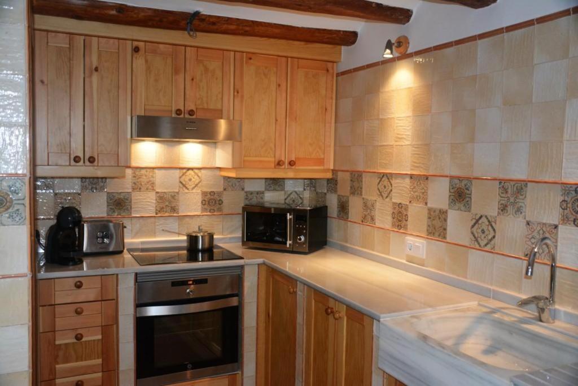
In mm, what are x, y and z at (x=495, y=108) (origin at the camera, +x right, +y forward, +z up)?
(929, 2342, 378)

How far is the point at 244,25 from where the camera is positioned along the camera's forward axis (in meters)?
3.17

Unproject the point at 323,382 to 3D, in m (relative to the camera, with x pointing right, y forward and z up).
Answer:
(0.17, 2.55, -0.93)

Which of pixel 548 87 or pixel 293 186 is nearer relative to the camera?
pixel 548 87

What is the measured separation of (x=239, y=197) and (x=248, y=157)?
0.42 m

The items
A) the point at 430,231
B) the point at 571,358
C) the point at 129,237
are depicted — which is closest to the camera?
the point at 571,358

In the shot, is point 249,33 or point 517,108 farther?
point 249,33

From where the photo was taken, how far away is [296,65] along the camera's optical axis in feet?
11.3

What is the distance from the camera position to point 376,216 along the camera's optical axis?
318cm

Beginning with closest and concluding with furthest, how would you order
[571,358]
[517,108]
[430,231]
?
[571,358] < [517,108] < [430,231]

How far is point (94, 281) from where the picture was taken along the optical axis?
2746mm

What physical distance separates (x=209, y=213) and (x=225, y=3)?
1.39 m

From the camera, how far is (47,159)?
289 centimetres

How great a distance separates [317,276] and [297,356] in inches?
17.5

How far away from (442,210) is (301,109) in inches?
50.0

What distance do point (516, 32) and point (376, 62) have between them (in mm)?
1037

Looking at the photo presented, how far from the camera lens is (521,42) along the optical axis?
7.27 ft

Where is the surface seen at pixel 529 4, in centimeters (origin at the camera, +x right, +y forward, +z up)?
(100, 217, 79)

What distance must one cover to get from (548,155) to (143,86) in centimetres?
220

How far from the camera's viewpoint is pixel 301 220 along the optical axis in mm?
3312

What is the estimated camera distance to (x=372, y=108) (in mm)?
3205

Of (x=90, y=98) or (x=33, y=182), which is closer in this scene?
(x=33, y=182)

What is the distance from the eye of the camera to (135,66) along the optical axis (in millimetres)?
3053
